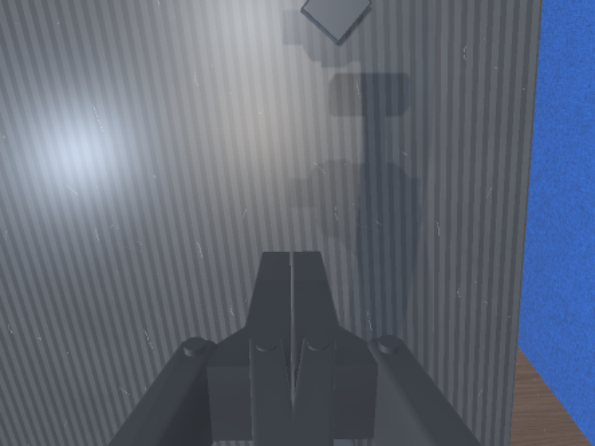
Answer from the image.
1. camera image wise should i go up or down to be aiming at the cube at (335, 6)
Up
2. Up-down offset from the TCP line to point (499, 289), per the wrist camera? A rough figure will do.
Down 189 mm
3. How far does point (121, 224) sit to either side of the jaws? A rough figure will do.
Left 177 mm
